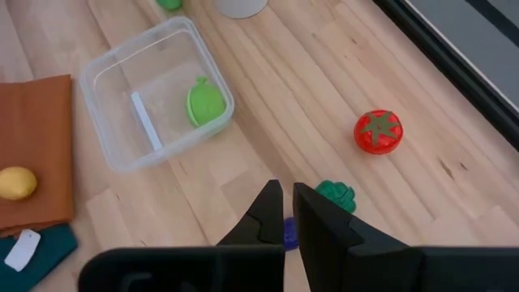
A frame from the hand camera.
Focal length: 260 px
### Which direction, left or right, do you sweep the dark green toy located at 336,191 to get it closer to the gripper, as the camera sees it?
left

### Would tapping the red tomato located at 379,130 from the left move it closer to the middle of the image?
no

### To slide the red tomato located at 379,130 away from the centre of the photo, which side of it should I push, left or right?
left

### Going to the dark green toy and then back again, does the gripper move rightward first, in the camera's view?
yes

